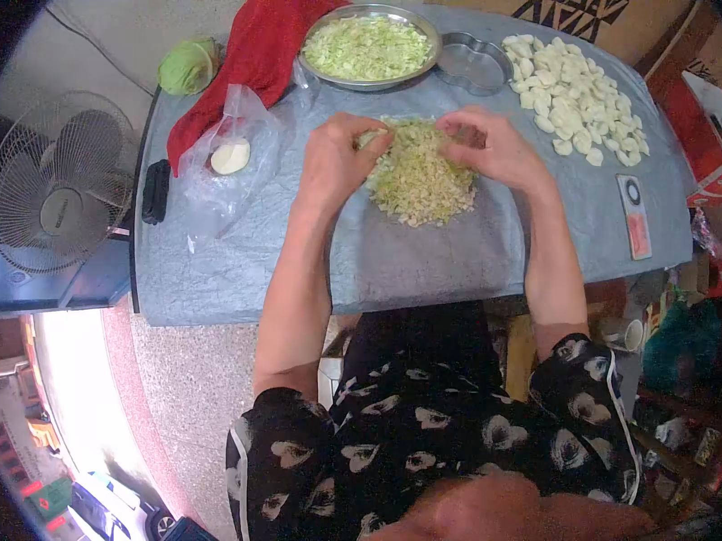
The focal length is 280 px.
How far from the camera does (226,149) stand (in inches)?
13.97

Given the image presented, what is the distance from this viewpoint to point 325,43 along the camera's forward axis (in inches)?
11.61

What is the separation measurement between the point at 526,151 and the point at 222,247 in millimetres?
405

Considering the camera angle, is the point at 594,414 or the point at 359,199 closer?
the point at 594,414

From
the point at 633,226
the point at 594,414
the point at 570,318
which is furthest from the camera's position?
the point at 633,226

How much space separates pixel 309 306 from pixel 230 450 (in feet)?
0.639

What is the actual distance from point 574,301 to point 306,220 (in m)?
0.336

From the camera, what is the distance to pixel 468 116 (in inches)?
10.53

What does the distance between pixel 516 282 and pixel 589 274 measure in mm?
150

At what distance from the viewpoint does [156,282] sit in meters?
0.362

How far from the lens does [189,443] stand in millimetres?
1108

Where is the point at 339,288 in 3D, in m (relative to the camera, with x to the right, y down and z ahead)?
(-0.027, 0.022, 0.352)

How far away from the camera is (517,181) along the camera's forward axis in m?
0.257

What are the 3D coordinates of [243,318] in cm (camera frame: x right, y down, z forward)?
(-16.8, 6.8, 36.6)

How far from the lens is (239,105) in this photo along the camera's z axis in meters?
0.234

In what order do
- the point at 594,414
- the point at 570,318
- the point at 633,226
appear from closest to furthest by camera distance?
the point at 594,414, the point at 570,318, the point at 633,226

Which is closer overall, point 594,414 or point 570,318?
point 594,414

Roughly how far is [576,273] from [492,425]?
210 millimetres

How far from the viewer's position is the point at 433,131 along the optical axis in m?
0.321

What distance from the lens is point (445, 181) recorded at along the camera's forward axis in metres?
0.322

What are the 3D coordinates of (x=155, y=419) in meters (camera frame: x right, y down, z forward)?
(-1.212, 0.855, 1.101)

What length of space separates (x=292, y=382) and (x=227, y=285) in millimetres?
161
